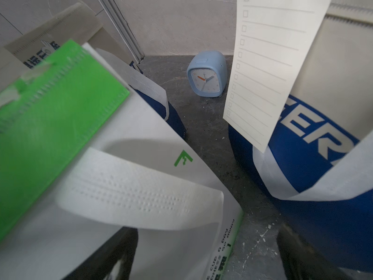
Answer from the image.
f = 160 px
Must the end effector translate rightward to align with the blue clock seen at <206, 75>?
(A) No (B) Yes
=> A
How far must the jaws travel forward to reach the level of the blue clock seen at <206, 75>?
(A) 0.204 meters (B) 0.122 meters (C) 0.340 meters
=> C
